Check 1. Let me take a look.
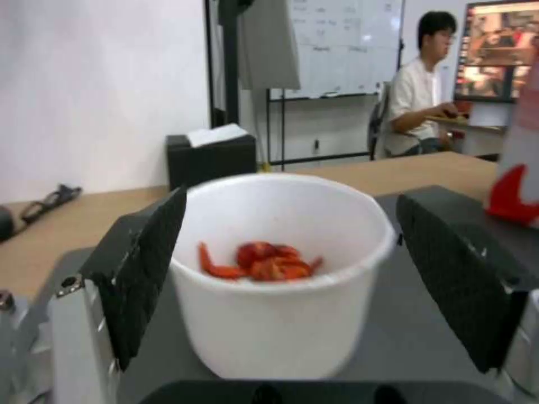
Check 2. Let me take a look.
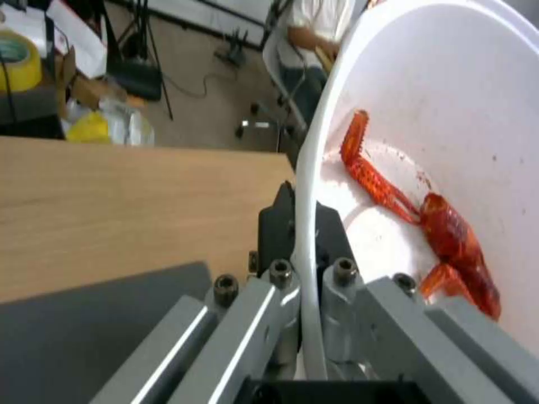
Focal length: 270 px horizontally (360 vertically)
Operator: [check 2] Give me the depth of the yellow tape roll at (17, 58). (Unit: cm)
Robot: 71.3 centimetres
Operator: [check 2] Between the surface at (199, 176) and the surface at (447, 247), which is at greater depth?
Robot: The surface at (199, 176)
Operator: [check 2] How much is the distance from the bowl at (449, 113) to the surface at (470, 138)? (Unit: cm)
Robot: 2.4 centimetres
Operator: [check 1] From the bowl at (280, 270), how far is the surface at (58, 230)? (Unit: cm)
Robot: 42.4 centimetres
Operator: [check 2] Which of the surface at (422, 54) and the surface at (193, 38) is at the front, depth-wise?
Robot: The surface at (422, 54)
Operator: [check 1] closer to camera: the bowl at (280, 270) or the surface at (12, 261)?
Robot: The bowl at (280, 270)
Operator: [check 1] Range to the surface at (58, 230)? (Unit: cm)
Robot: 49.0 centimetres
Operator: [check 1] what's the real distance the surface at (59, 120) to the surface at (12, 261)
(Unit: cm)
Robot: 28.3 centimetres
